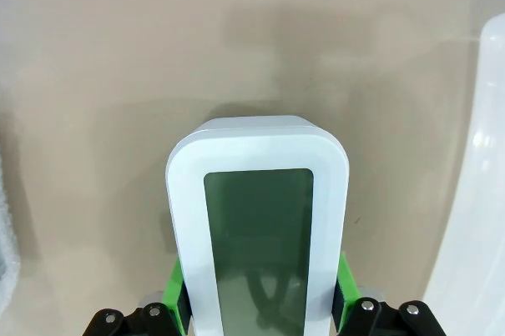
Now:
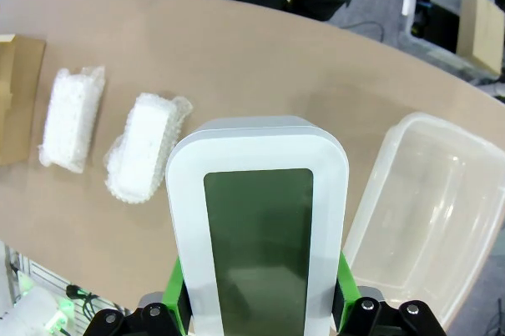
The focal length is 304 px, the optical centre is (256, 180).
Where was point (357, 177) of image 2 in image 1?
[438, 151]
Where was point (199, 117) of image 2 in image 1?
[31, 112]
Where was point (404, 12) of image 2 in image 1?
out of view
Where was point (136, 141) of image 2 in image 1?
out of view
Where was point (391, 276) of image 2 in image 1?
[493, 304]
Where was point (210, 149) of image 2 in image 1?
moved
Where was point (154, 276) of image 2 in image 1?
out of view
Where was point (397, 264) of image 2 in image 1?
[502, 285]
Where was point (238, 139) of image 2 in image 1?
moved
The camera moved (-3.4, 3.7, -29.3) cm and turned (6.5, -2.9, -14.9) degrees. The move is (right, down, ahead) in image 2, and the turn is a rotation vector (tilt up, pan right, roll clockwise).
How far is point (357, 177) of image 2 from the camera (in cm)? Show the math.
In image 1: (438, 151)
Lens distortion: too large to triangulate
Estimated depth ≈ 45.6 cm
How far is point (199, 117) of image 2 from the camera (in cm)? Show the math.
In image 1: (31, 112)
Lens distortion: too large to triangulate
Estimated depth ≈ 45.9 cm
